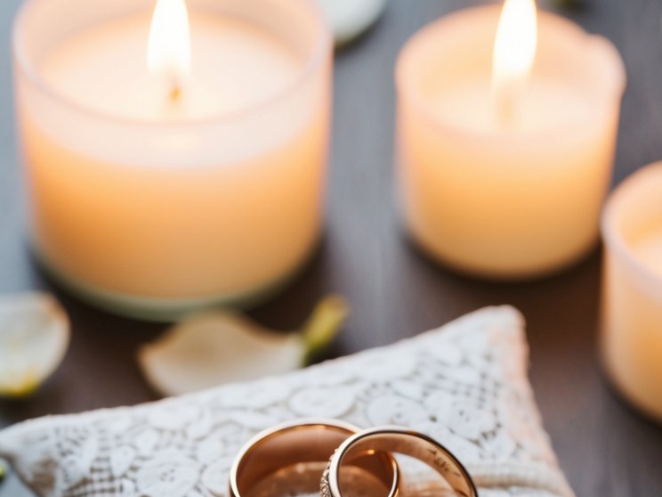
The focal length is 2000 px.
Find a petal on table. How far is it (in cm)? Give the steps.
Pixel: (235, 349)
Opposite edges: (140, 366), (341, 325)
Size in the image = sqrt((341 - 140)^2 + (366 - 325)^2) = 205 px
Actual size ≈ 3.3 cm
Depth = focal length * actual size / size in the image = 2000 * 3.3 / 205 = 32.2 cm
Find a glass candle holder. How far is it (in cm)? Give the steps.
Pixel: (500, 162)
Opposite edges: (497, 5), (502, 276)
Size in the image = sqrt((502 - 497)^2 + (276 - 5)^2) = 271 px
Actual size ≈ 4.5 cm
Depth = focal length * actual size / size in the image = 2000 * 4.5 / 271 = 33.2 cm
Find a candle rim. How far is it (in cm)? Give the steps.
Pixel: (189, 125)
Opposite edges: (11, 38), (331, 36)
Size in the image = sqrt((331 - 11)^2 + (38 - 36)^2) = 320 px
Actual size ≈ 5.0 cm
Depth = focal length * actual size / size in the image = 2000 * 5.0 / 320 = 31.2 cm
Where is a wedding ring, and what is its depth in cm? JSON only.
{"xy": [294, 455], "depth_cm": 27.2}
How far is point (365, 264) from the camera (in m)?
0.34
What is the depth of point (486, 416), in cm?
28.1
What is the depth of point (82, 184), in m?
0.31
